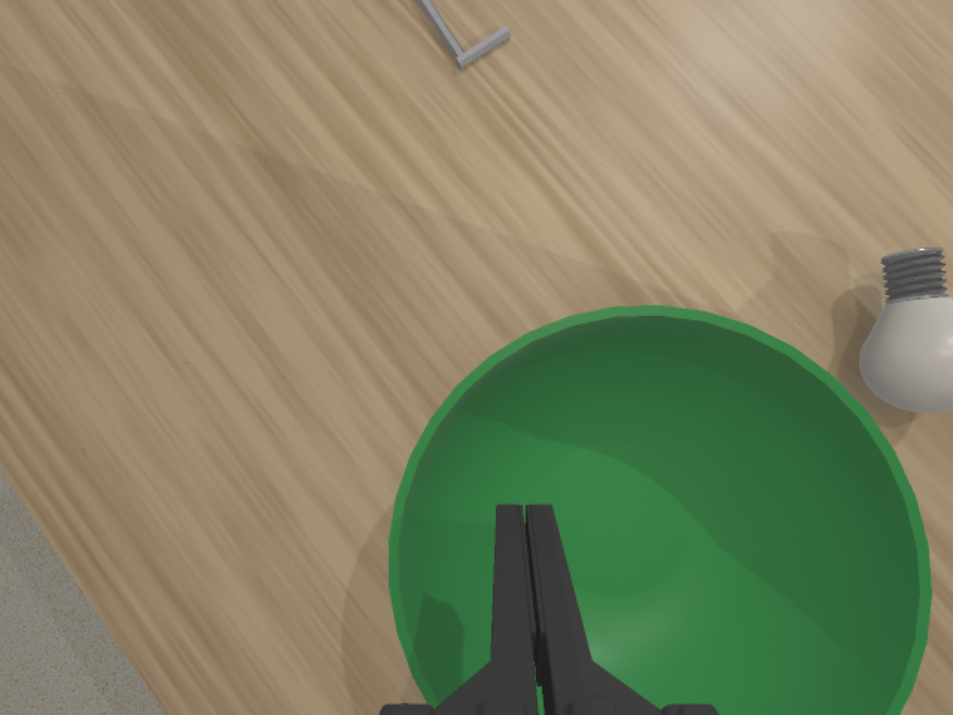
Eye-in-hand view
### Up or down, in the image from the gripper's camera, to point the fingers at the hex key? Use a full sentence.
Aiming the end effector at the hex key requires, in the camera image, a move up.

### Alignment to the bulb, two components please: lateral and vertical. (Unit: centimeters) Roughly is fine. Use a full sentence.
The gripper is lined up with the bulb once it moves 13 cm right and 3 cm up.

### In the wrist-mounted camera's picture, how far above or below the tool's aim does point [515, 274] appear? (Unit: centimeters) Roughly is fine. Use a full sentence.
The up/down offset of point [515, 274] from the tool axis, in the gripper's own frame, is 3 cm up.

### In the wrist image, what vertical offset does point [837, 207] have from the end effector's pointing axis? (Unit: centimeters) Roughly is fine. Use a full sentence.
On the wrist cam picture, point [837, 207] is away from where the fingers aim, vertically, by 6 cm up.

